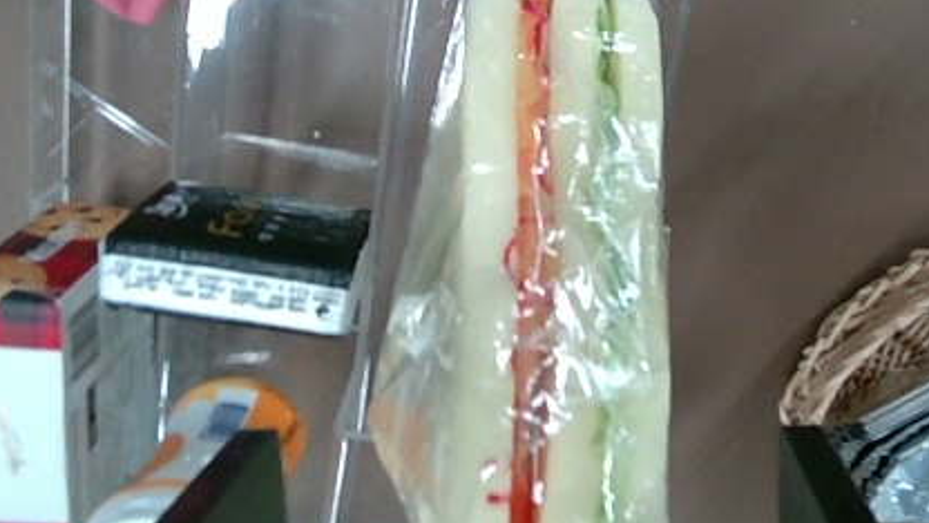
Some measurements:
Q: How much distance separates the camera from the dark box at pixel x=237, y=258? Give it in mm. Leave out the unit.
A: 259
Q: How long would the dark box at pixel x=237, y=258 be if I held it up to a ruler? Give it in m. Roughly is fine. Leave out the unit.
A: 0.07
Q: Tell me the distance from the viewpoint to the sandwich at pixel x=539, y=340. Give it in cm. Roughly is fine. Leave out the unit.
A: 18
